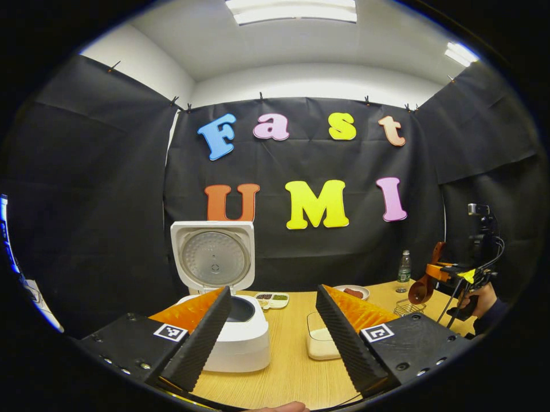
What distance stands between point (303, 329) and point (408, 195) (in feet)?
3.083

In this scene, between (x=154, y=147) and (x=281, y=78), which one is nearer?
(x=154, y=147)

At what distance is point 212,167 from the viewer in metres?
0.976

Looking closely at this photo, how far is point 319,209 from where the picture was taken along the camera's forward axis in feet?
2.978

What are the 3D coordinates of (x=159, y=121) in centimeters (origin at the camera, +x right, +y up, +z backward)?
(-71.1, 59.3, -83.8)

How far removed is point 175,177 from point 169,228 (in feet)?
1.092

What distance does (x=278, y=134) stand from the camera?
0.979 metres

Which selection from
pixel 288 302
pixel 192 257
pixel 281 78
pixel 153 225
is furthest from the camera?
pixel 281 78

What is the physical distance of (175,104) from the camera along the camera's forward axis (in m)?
0.940

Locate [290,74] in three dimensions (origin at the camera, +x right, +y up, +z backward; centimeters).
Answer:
(14.7, 156.5, -142.4)

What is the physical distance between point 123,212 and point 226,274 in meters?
0.627

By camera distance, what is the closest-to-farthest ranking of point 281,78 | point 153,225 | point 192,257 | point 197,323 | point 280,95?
point 197,323 → point 192,257 → point 153,225 → point 280,95 → point 281,78

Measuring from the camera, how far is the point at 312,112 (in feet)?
3.201

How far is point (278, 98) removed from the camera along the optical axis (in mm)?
1009

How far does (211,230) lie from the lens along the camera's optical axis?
44.3 centimetres

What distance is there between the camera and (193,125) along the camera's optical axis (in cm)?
101.1

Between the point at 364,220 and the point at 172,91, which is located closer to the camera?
the point at 364,220

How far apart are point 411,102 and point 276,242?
65.99 inches

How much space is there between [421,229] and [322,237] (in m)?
0.591

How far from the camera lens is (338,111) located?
0.960 metres

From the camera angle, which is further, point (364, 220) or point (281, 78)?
point (281, 78)

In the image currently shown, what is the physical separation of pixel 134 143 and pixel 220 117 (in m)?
0.565

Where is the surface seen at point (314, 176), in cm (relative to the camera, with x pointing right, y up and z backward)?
(21.0, 17.8, -93.9)
